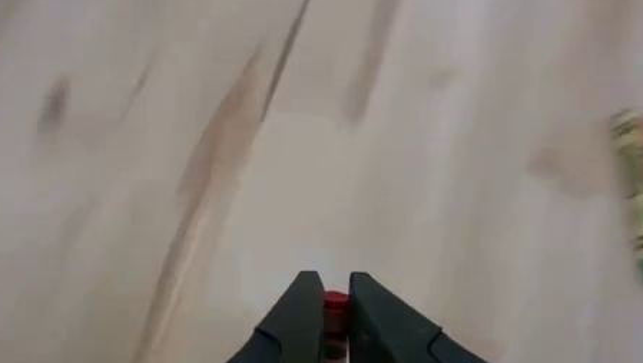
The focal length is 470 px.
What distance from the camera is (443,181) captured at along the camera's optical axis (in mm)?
222

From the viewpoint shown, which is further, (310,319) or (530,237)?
(530,237)

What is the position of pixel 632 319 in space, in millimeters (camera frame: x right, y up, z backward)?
(146, -65, -221)

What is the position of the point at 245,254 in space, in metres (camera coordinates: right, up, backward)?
(-0.031, -0.030, -0.187)

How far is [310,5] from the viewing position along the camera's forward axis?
0.238 metres

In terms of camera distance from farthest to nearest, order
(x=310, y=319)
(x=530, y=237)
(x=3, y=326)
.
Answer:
(x=530, y=237) → (x=3, y=326) → (x=310, y=319)

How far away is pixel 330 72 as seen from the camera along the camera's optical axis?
0.745 ft

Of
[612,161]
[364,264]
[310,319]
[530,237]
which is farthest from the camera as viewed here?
[612,161]

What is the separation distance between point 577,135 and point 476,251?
9.2cm

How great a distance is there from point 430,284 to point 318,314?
13.4 cm

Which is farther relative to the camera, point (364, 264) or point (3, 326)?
point (364, 264)

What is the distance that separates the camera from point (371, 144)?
8.63 inches

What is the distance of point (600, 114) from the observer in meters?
0.260

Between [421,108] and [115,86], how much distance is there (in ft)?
0.468

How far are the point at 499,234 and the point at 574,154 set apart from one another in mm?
67

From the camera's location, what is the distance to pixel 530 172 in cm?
23.6

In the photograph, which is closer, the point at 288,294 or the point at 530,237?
the point at 288,294

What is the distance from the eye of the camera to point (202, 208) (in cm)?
19.0

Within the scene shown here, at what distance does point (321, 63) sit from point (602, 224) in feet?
0.523

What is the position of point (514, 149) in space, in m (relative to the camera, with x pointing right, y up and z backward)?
(0.096, 0.015, -0.238)

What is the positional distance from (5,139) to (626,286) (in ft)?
0.937

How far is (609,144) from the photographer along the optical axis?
10.00 inches

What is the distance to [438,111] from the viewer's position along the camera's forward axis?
0.235 m
